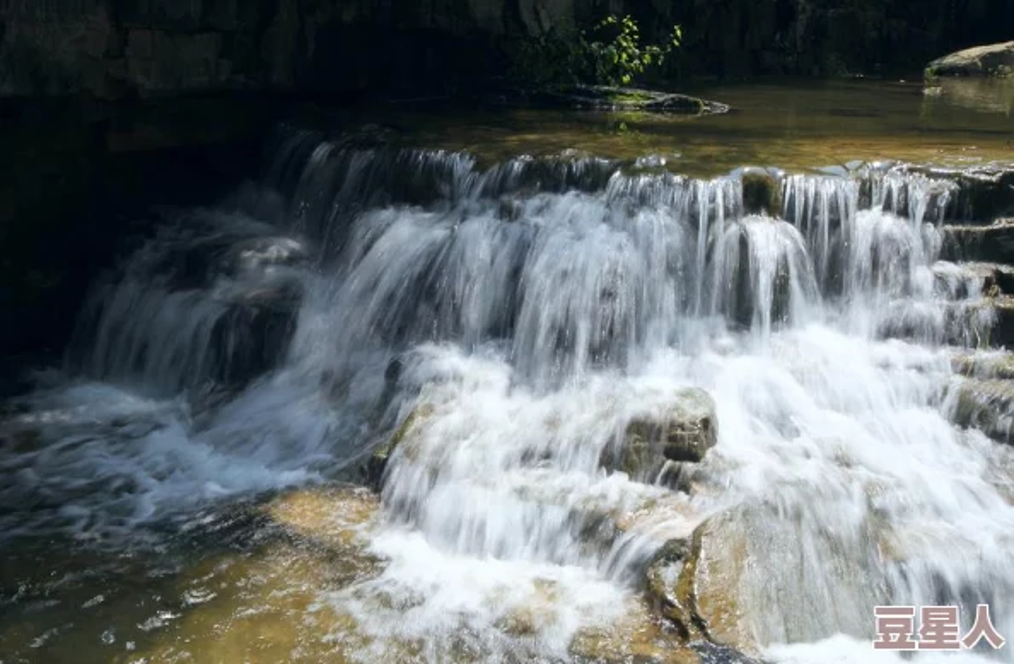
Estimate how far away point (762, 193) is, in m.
6.46
